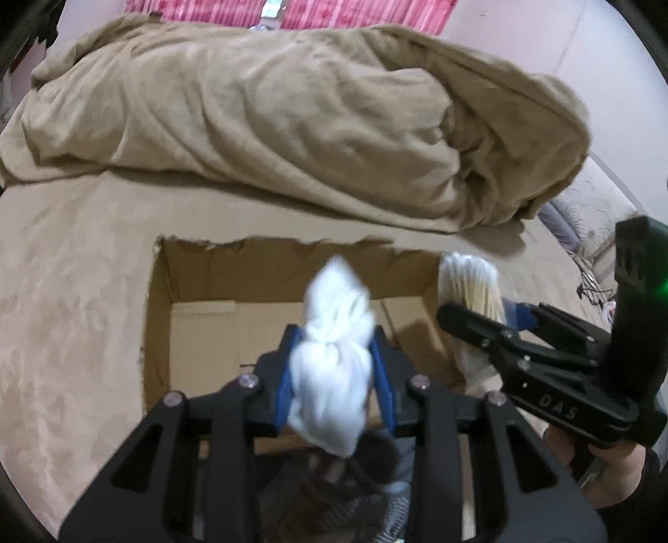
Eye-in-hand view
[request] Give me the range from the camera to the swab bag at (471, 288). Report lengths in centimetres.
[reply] 14.2 centimetres.
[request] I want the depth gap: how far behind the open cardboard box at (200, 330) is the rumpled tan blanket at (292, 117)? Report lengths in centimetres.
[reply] 7.5 centimetres.
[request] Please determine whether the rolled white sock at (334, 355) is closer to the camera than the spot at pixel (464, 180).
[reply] Yep.
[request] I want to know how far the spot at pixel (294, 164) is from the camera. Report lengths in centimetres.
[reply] 27.9 centimetres.
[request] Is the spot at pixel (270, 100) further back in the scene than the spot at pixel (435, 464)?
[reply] Yep.
